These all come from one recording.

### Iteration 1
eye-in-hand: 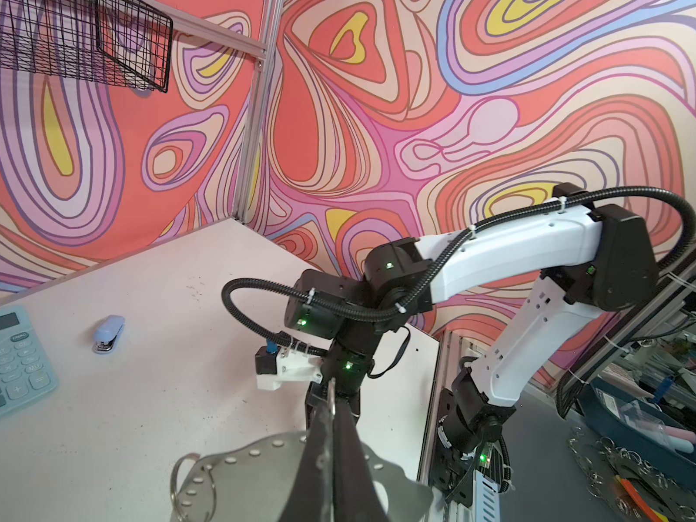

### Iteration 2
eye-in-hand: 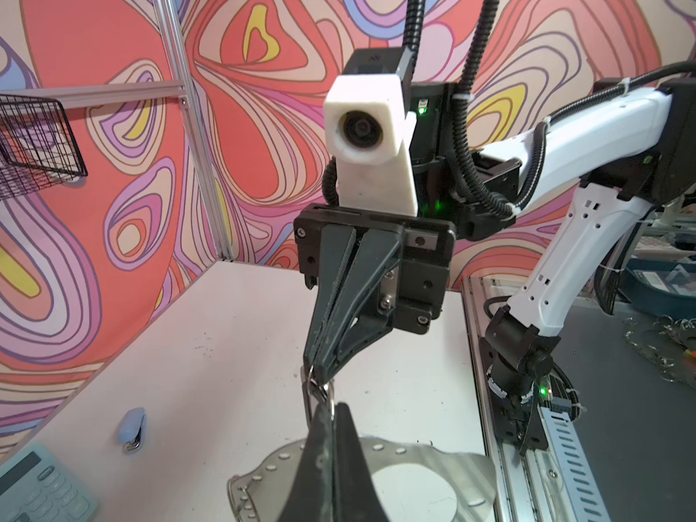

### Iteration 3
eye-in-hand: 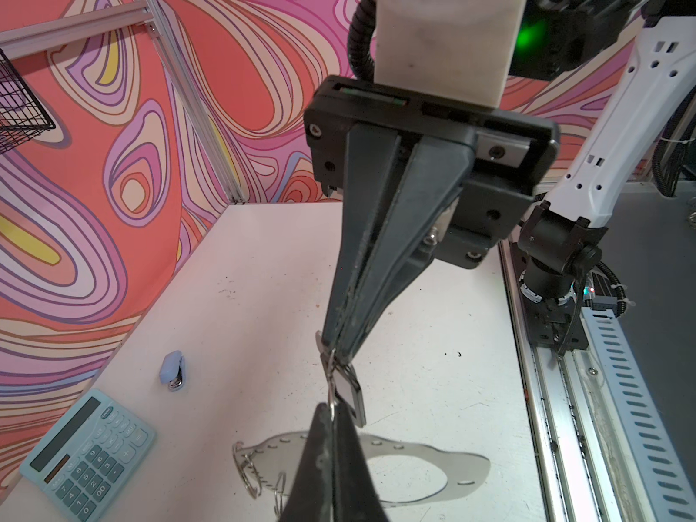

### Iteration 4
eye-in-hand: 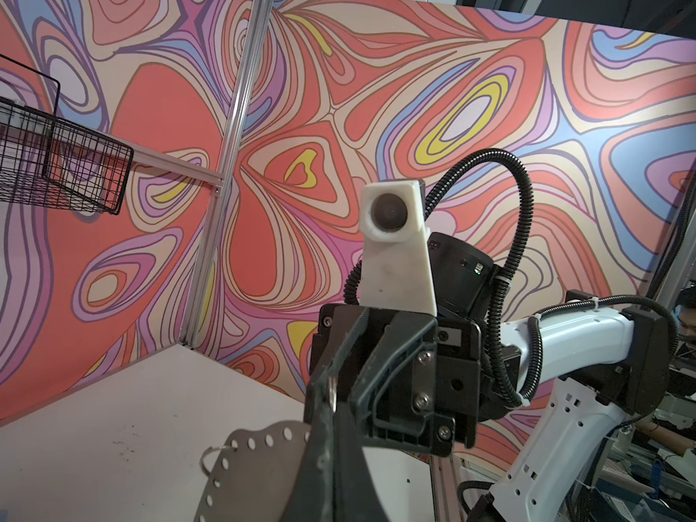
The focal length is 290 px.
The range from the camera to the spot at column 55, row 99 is 41.2 cm.
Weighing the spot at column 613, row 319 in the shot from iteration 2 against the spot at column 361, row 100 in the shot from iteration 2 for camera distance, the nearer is the spot at column 361, row 100 in the shot from iteration 2.
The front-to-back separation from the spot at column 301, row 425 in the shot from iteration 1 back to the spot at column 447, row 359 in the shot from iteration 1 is 25.8 cm.
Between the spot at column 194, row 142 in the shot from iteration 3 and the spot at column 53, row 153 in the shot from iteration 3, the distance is 33.2 cm.
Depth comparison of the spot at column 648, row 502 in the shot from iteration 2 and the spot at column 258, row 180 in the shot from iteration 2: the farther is the spot at column 258, row 180 in the shot from iteration 2.
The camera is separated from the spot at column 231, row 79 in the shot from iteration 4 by 74.1 cm.
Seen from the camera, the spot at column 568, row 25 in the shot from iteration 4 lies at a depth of 61.7 cm.
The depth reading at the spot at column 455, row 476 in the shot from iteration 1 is 50.1 cm.
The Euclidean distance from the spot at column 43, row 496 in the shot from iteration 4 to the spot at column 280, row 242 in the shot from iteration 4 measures 58.5 cm.
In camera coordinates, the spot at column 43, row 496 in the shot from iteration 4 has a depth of 37.2 cm.
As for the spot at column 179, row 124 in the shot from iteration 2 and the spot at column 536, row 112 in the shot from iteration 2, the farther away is the spot at column 179, row 124 in the shot from iteration 2.
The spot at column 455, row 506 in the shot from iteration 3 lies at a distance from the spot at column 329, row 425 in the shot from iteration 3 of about 35.3 cm.
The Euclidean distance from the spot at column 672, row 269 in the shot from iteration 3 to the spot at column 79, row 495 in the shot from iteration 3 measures 92.5 cm.
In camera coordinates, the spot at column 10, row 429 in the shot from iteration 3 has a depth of 43.2 cm.
